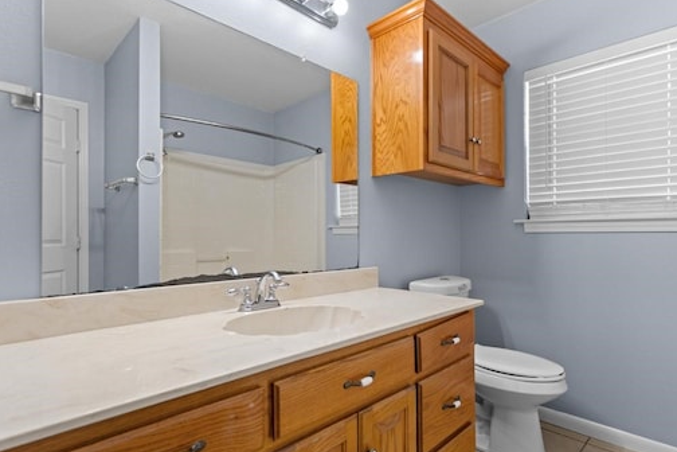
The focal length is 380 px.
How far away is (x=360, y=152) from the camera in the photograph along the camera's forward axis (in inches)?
75.7

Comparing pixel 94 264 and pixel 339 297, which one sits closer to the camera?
pixel 94 264

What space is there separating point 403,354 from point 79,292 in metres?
0.94

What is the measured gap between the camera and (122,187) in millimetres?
1153

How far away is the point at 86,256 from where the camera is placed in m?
1.07

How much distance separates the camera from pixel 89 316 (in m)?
1.02

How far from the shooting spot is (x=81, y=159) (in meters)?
1.08

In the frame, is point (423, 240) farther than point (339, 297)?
Yes

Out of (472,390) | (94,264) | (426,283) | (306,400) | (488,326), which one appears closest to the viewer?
(306,400)

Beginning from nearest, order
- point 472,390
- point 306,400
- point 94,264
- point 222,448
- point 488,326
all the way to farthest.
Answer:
point 222,448 → point 306,400 → point 94,264 → point 472,390 → point 488,326

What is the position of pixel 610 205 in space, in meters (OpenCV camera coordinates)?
(1.44, -0.11, 1.99)

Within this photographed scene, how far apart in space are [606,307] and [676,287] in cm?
31

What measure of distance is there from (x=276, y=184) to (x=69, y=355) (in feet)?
3.04

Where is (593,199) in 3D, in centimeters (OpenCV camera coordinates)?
(138, -14, 205)

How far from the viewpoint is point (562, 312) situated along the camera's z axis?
2134 mm

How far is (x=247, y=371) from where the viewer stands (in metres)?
0.72

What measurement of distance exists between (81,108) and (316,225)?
929 millimetres

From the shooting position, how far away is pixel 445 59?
1.87m

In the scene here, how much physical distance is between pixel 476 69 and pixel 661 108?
0.90m

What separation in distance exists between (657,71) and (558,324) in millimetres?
1377

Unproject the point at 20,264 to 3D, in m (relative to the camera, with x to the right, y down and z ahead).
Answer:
(-0.81, 0.10, 0.96)

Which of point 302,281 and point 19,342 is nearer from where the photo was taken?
point 19,342

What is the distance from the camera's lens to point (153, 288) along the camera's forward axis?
1.16 meters
